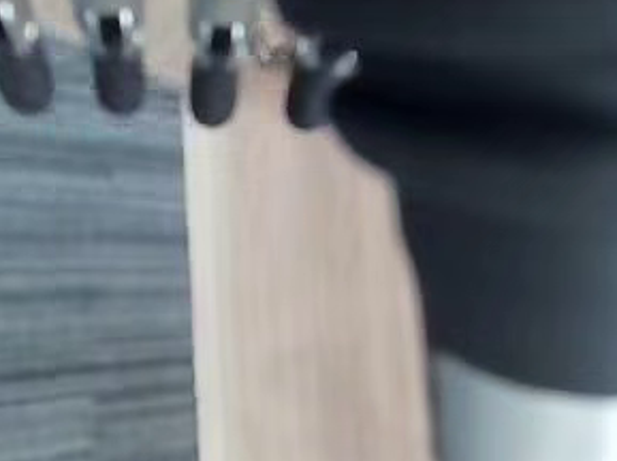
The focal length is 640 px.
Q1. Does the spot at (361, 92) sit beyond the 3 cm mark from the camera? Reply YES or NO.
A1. YES.

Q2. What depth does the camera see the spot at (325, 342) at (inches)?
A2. 27.5 in.

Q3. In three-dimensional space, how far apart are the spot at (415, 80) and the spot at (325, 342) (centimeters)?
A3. 65.8 cm.

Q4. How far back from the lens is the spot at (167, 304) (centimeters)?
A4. 65.0 cm.

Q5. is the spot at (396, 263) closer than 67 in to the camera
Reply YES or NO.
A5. YES.

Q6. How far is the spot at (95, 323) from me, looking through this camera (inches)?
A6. 23.5 in.

